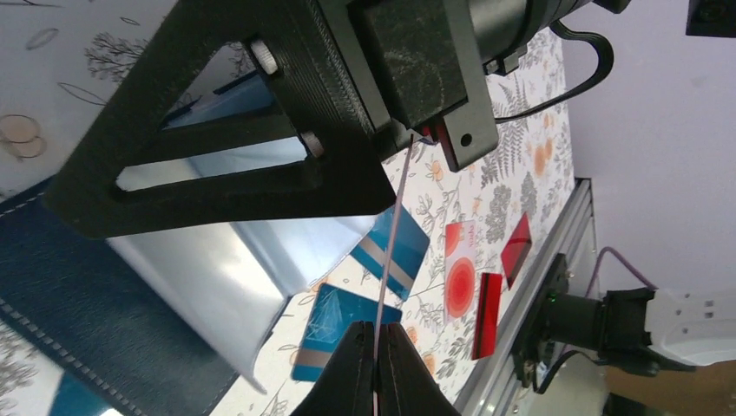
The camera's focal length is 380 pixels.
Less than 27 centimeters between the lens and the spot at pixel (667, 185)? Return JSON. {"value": false}
